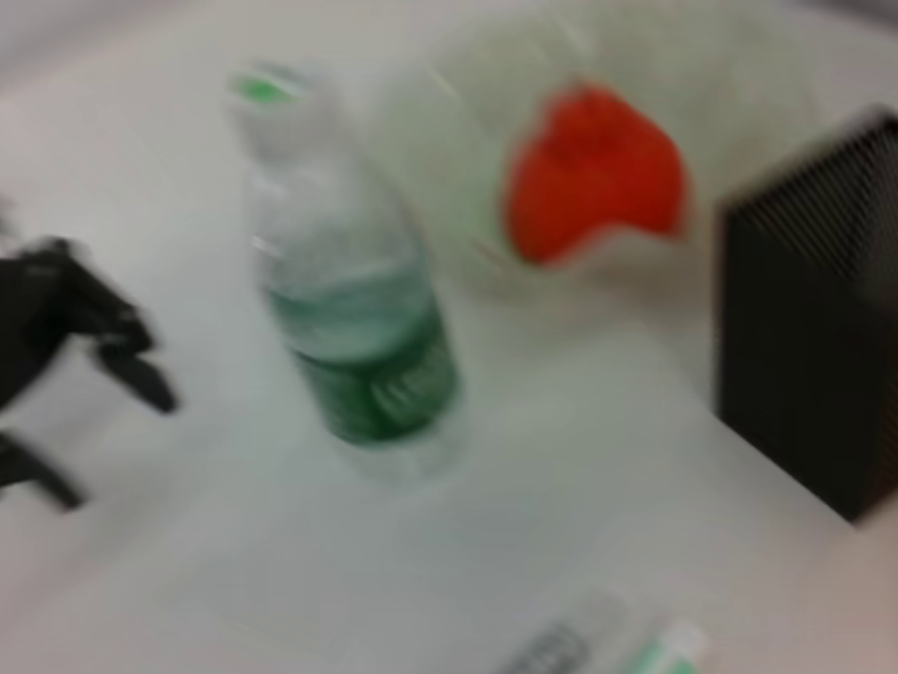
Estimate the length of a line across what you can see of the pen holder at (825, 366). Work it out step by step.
Real size ≈ 12.6 cm
Edges: (825, 144), (825, 500)
Size in the image = 500 - 144 = 356 px
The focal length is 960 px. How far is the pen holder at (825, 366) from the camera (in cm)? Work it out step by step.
Depth = focal length × real size / size in the image = 960 × 12.6 / 356 = 34.0 cm
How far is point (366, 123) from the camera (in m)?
0.65
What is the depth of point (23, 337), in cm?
34.3
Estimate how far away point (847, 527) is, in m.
0.35
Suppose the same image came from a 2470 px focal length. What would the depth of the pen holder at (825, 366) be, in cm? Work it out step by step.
Depth = focal length × real size / size in the image = 2470 × 12.6 / 356 = 87.4 cm
